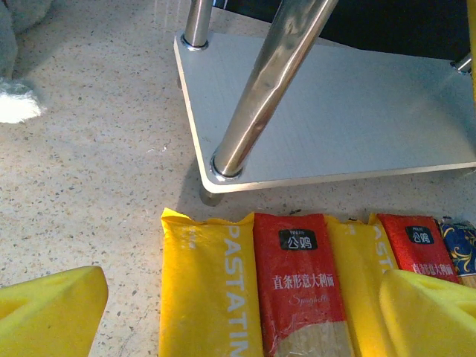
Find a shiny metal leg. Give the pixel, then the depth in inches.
(275, 81), 6.1 inches
